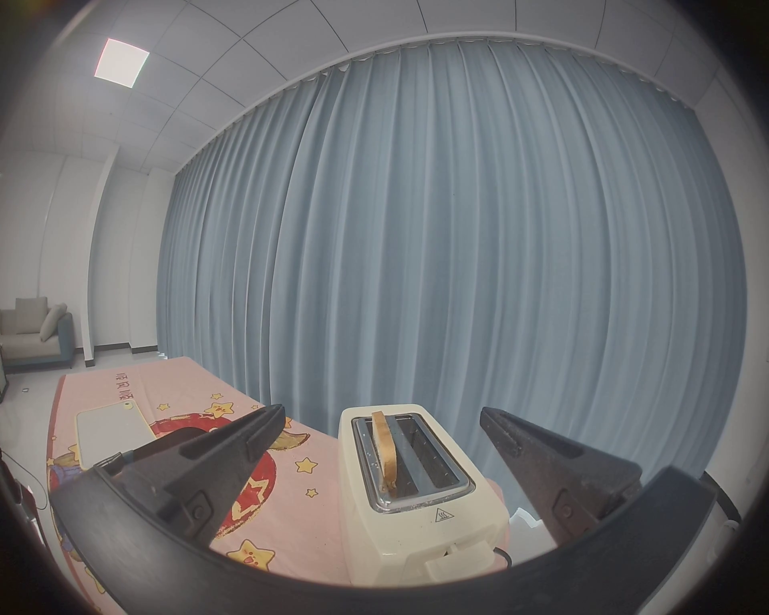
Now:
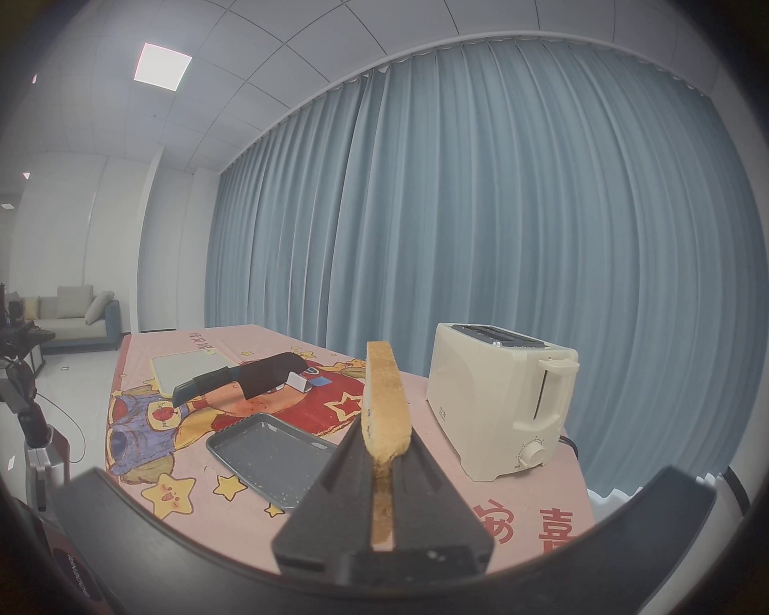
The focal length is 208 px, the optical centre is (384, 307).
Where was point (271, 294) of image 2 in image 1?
[216, 311]
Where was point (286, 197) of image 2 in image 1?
[231, 205]
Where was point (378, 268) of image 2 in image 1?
[321, 289]
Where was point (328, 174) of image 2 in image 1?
[273, 181]
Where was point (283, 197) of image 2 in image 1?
[229, 205]
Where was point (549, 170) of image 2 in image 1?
[513, 181]
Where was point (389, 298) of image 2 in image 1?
[332, 324]
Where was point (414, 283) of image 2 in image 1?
[358, 307]
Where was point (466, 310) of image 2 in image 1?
[415, 339]
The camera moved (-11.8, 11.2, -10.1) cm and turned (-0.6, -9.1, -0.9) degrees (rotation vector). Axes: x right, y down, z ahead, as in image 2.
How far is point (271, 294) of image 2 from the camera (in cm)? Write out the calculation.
In image 1: (216, 311)
Lens distortion: too large to triangulate
Estimated depth ≈ 168.1 cm
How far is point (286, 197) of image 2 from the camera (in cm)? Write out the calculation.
In image 1: (231, 205)
Lens distortion: too large to triangulate
Estimated depth ≈ 156.5 cm
